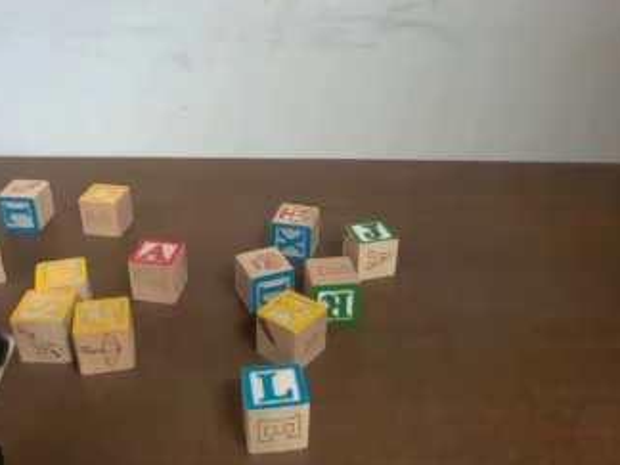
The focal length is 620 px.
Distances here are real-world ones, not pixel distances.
Query: Tell me the distance between point 391,16 and point 113,73.
Result: 265 millimeters
Query: Estimate depth: point 548,46.
Result: 589 millimeters
Query: Point 345,71: how much farther than point 249,441?
Result: 292 millimeters
Query: What is the distance between the camera and point 391,16?
Result: 570 millimeters
